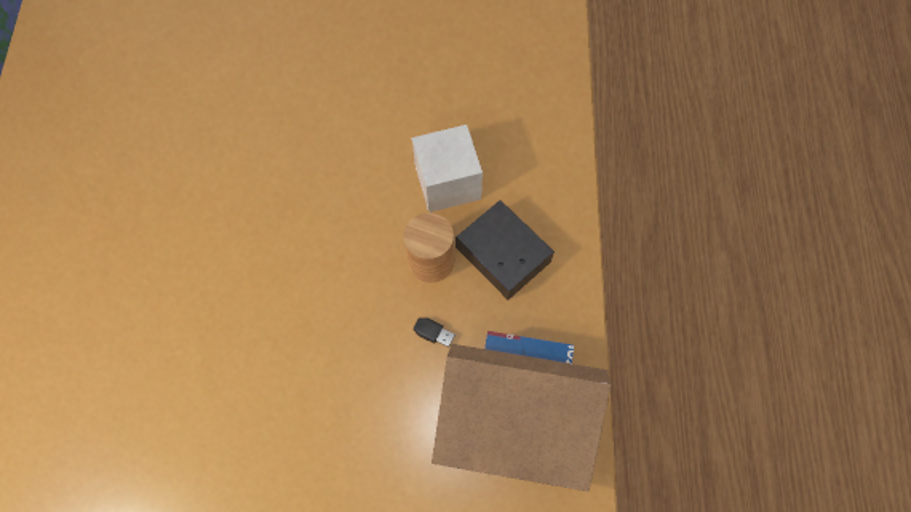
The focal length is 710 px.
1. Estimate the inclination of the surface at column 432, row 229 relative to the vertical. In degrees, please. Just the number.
90
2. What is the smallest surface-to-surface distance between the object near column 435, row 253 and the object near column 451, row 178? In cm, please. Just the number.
2.7
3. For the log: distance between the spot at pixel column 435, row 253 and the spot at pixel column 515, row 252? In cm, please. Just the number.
7.4
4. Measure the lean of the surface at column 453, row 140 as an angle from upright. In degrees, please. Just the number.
90
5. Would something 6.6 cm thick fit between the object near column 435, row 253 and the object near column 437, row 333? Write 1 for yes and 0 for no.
0
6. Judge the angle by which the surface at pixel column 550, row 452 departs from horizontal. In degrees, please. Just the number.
34
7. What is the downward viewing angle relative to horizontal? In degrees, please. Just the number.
67
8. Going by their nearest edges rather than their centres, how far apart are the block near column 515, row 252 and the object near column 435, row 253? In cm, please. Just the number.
0.5
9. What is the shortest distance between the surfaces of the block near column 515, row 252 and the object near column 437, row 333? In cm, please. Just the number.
5.5
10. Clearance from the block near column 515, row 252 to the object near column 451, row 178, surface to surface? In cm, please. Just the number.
2.0
